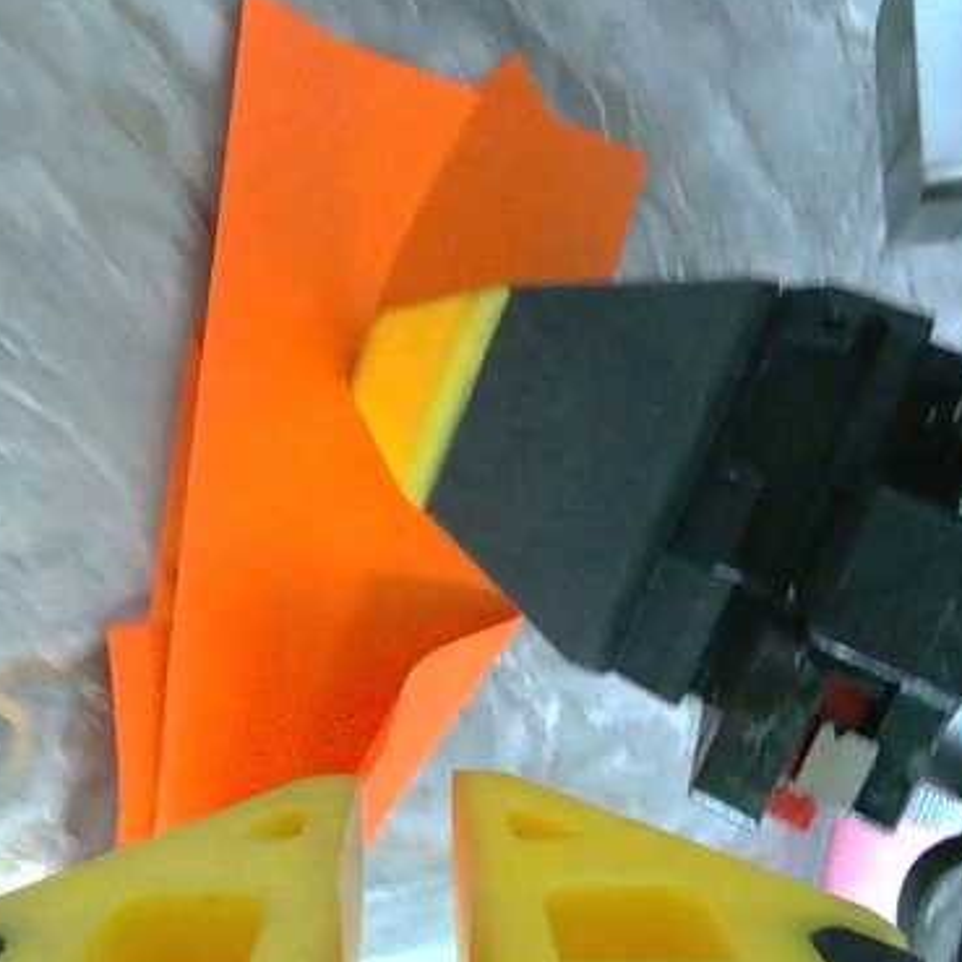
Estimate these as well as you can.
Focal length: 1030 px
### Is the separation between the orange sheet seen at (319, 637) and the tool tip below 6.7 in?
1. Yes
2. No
1.

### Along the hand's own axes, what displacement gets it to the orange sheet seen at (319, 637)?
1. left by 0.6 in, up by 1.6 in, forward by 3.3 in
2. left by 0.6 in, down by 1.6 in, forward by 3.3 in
2.

